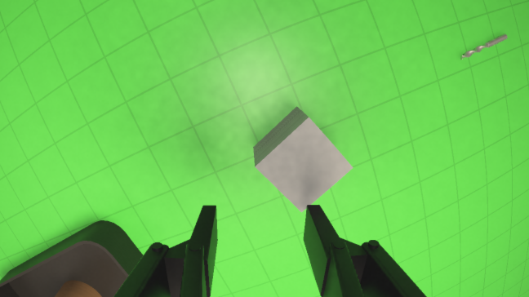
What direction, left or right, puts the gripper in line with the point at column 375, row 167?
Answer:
right
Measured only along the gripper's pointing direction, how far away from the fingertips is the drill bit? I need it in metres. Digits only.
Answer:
0.059
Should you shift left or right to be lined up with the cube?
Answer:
right
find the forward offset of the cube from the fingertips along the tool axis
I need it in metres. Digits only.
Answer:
0.024
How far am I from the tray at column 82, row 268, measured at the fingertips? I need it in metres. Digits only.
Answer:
0.191
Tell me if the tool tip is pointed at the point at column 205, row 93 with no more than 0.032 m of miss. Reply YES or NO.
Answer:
NO
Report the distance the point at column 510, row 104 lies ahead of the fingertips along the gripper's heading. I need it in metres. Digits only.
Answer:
0.063
